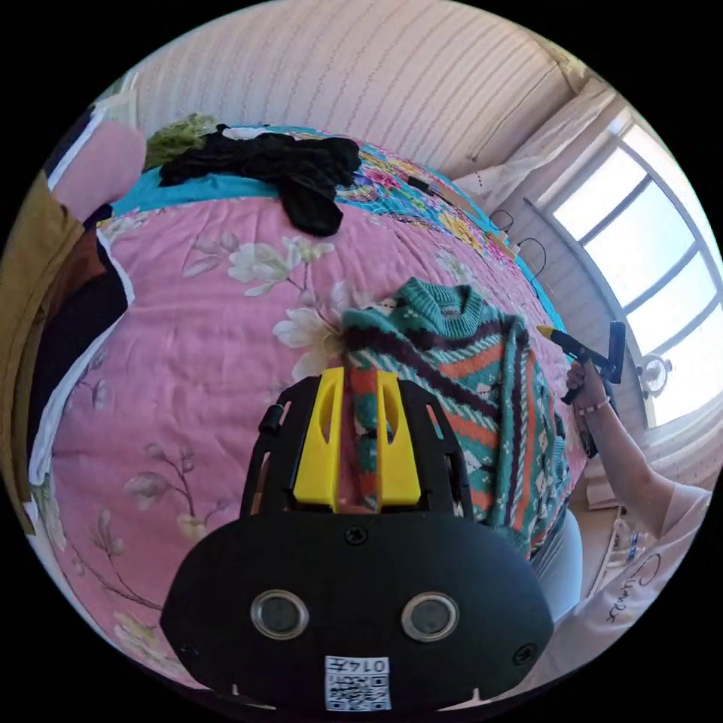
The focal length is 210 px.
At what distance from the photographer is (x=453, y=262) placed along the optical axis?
0.460 metres

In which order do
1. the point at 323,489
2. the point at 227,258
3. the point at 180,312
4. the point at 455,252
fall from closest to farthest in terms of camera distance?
the point at 323,489 < the point at 180,312 < the point at 227,258 < the point at 455,252

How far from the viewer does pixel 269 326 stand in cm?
22.3

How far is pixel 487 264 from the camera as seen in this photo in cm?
58.4

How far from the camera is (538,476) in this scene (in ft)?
0.895

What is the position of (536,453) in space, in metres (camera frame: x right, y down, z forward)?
(0.308, 0.149, 0.284)

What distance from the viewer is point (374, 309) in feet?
0.905

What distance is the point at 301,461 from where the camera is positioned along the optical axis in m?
0.070

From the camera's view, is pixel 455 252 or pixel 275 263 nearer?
pixel 275 263

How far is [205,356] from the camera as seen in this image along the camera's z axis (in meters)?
0.179

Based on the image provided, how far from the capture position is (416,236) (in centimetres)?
45.1

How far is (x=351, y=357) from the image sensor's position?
0.740 feet

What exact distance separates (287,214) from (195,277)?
0.208 meters

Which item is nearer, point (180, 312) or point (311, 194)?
point (180, 312)

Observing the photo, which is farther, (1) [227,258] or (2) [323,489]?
(1) [227,258]

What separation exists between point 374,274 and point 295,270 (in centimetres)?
12.7

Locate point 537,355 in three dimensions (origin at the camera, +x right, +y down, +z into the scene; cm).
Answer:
(50.5, -3.8, 49.3)

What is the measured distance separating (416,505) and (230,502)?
169 mm

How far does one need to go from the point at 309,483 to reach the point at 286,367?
167 mm

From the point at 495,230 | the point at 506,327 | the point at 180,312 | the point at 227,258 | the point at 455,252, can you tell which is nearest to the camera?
the point at 180,312

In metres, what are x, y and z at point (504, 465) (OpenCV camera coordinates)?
(0.205, 0.139, 0.248)

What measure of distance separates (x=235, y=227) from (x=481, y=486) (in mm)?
524

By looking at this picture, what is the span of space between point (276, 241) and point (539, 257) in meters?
1.873
